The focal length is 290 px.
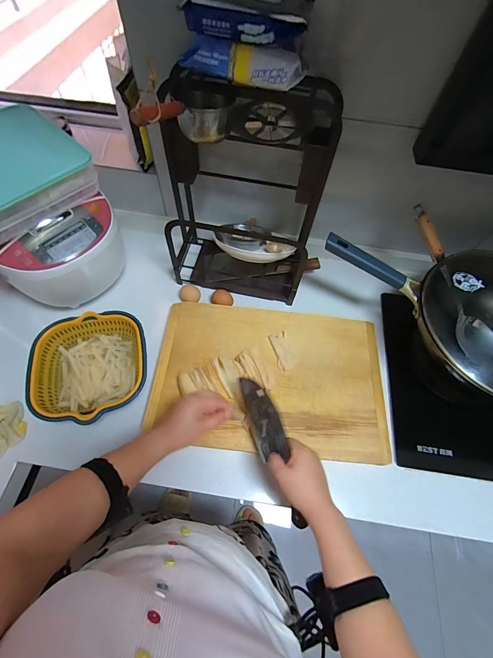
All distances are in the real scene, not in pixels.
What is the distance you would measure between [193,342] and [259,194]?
1.561 ft

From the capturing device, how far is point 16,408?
23.14 inches

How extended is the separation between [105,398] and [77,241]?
11.94 inches

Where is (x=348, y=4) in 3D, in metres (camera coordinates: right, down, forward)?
(0.339, -1.077, 0.970)

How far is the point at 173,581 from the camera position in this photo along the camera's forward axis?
0.291 meters

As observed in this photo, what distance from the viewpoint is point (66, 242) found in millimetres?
541

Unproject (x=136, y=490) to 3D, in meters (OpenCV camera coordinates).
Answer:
(-0.426, 0.628, 1.135)

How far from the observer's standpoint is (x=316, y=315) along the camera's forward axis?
0.699 metres

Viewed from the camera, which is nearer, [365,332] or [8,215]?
[8,215]

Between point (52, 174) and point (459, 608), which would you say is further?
point (459, 608)

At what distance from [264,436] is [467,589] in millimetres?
1599

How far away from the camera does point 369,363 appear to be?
0.650 metres

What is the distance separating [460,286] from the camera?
567mm

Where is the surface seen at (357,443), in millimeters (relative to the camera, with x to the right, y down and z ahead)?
(217, 224, 570)

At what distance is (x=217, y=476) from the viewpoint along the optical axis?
21.53 inches

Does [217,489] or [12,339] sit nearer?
[217,489]

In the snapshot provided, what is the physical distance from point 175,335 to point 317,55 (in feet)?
3.809

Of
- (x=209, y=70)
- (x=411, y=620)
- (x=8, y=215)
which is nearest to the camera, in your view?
(x=209, y=70)

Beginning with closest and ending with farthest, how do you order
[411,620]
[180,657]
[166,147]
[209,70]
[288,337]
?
[180,657] → [209,70] → [166,147] → [288,337] → [411,620]

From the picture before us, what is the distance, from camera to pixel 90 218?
56.6 centimetres

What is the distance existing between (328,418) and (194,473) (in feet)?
0.915

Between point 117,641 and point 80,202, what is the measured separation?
2.048 ft

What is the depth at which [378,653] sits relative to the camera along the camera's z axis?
284 mm
